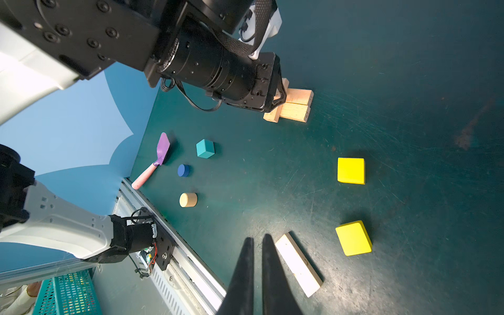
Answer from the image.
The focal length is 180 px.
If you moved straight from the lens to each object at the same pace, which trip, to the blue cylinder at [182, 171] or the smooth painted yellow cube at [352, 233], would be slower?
The blue cylinder.
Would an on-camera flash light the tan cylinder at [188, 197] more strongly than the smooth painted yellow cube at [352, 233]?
No.
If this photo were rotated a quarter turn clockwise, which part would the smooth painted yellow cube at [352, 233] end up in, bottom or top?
Bottom.
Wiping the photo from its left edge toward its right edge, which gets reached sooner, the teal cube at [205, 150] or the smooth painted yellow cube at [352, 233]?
The teal cube.
